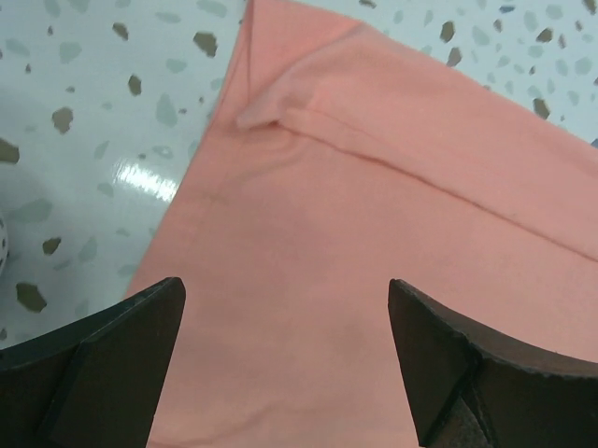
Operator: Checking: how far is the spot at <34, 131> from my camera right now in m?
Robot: 0.227
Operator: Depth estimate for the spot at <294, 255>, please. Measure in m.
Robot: 0.264
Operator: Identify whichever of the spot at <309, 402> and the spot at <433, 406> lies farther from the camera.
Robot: spot at <309, 402>
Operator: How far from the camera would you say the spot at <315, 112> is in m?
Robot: 0.273
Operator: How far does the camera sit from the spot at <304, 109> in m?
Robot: 0.271
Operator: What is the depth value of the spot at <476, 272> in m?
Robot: 0.300
